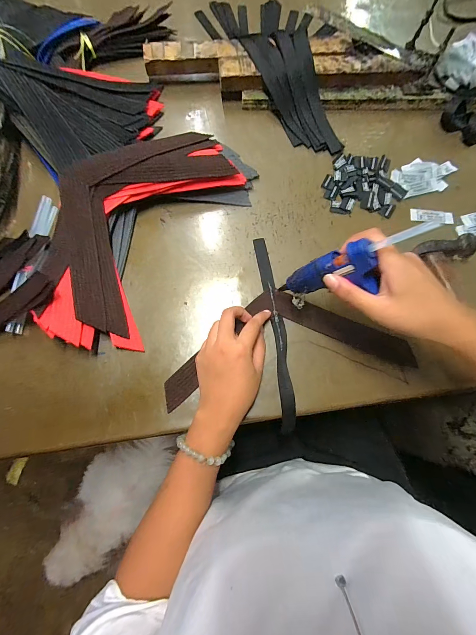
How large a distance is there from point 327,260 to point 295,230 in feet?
0.461

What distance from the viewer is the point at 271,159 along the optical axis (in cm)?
43.9

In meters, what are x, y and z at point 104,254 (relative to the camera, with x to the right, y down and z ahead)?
(-0.169, -0.080, 0.361)

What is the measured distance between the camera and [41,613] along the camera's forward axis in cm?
85.6

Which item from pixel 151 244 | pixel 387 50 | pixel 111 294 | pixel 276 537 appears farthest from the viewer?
pixel 387 50

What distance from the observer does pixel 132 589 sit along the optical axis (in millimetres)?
266

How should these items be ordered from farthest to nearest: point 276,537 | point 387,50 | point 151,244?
point 387,50 → point 151,244 → point 276,537

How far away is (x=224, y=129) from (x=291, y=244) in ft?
0.747

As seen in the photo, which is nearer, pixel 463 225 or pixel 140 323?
pixel 140 323

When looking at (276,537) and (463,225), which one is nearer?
(276,537)

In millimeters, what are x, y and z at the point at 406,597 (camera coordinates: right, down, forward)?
(103, 172, 174)

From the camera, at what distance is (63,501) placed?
0.938m

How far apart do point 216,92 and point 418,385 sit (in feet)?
1.762

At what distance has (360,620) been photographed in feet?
0.554

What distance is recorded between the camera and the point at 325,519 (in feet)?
0.808

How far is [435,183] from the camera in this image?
1.409 ft

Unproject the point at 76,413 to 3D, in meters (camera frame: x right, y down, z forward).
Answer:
(-0.198, 0.118, 0.349)

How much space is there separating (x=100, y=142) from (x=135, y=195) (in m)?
0.098

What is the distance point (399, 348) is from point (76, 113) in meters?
0.540

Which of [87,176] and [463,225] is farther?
[463,225]

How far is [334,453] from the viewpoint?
1.493 ft

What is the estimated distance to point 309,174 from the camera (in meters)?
0.434

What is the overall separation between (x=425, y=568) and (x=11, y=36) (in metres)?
0.719
